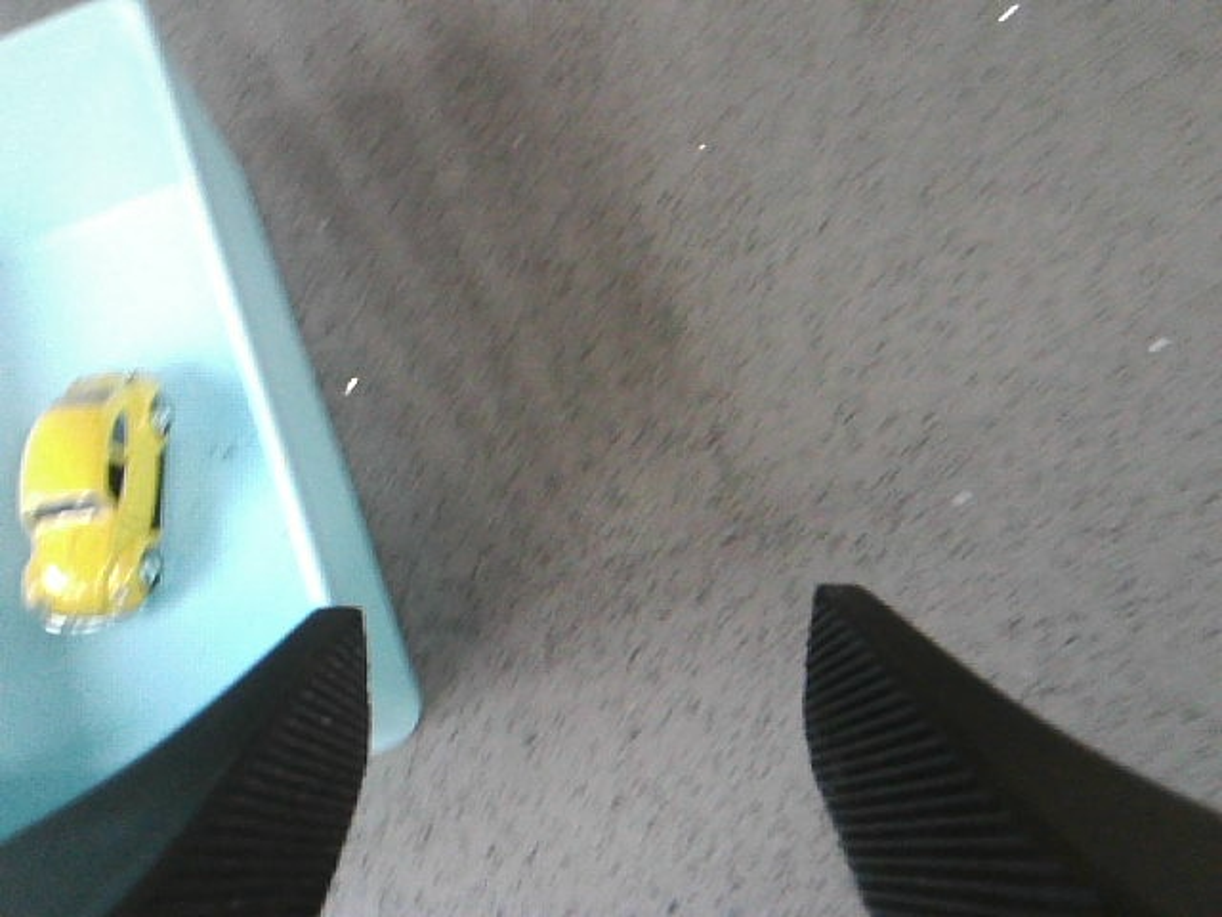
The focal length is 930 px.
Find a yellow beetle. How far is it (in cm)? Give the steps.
Location: (96, 449)
Endpoints: (83, 631), (100, 376)
Size in pixels = √((100 − 83)² + (631 − 376)²) = 256 px
Real size ≈ 10.5 cm
Distance = focal length × real size / size in pixels = 930 × 10.5 / 256 = 38.1 cm
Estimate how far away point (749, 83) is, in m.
0.456
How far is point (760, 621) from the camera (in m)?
0.356
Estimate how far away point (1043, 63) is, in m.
0.446
